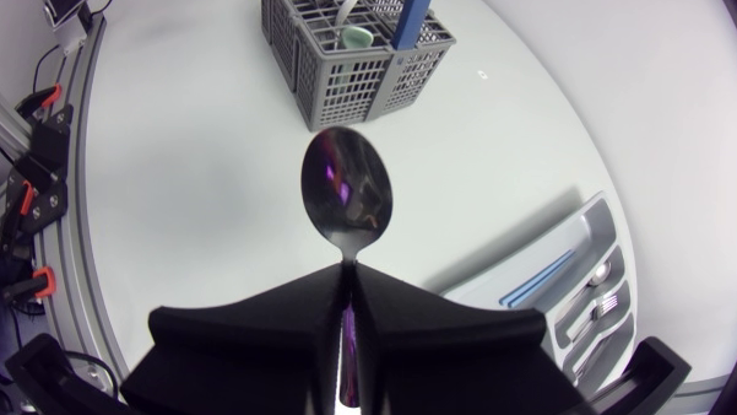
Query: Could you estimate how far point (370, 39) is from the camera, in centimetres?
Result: Approx. 18cm.
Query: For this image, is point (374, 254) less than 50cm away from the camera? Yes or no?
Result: Yes.
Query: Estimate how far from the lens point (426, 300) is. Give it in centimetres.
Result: Approx. 6cm.
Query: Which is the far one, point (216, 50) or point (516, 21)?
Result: Point (516, 21).
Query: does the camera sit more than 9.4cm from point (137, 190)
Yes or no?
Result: Yes.
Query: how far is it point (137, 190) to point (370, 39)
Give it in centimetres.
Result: Approx. 28cm.
